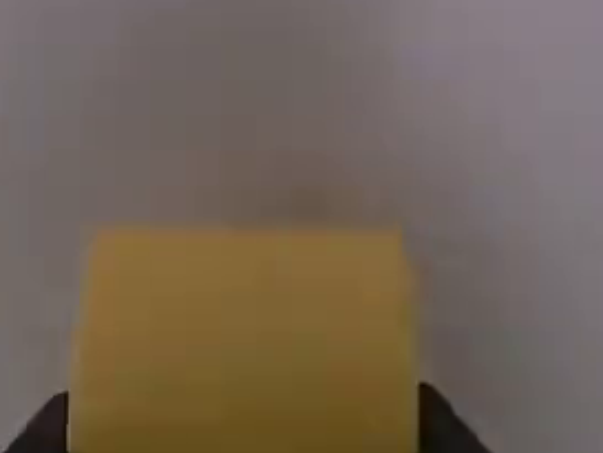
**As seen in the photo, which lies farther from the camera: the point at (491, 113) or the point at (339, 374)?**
That would be the point at (491, 113).

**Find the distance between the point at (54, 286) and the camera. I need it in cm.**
The point at (54, 286) sits about 12.1 cm away.

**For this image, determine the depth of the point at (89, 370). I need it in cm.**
Estimated at 8.3 cm.

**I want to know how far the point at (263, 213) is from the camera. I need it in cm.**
The camera is 11.9 cm from the point at (263, 213).

